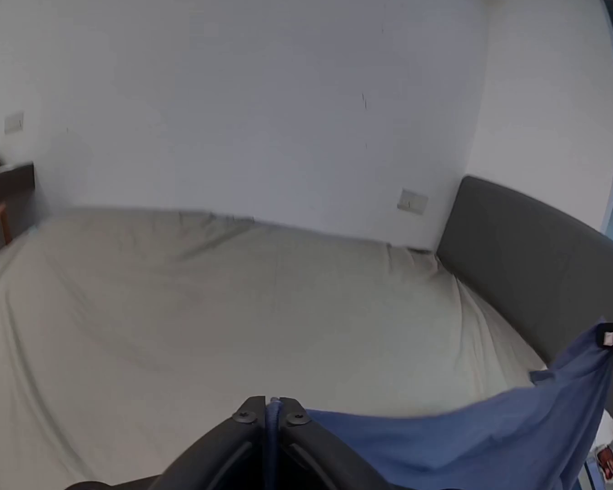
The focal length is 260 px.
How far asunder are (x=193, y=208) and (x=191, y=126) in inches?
14.62

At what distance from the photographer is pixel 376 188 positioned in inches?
48.99

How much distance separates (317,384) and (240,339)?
17.9cm

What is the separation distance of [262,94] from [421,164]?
32.80 inches

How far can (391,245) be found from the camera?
137.3 cm

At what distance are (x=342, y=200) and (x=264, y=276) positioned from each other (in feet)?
2.15

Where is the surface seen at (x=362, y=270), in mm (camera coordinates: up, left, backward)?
(-91, -210, -949)

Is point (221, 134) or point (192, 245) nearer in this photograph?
point (192, 245)

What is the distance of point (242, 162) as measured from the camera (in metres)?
1.08

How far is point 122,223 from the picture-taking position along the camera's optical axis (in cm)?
86.2

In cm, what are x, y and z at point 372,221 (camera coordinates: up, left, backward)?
(12.5, -33.6, -130.5)

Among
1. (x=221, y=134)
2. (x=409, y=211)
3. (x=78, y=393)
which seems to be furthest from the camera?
(x=409, y=211)

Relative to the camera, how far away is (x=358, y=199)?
1249 millimetres

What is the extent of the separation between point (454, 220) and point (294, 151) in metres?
0.91

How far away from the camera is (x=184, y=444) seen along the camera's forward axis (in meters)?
0.25

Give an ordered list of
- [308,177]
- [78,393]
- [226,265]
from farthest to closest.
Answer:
1. [308,177]
2. [226,265]
3. [78,393]

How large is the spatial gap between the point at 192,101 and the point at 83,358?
3.407ft

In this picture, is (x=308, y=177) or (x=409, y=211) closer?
(x=308, y=177)

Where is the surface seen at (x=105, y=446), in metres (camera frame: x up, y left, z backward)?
(-0.263, 0.268, -0.197)

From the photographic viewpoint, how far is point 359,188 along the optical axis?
122.8cm

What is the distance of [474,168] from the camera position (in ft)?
4.02

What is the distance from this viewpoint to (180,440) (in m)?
0.26

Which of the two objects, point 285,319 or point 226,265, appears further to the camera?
point 226,265
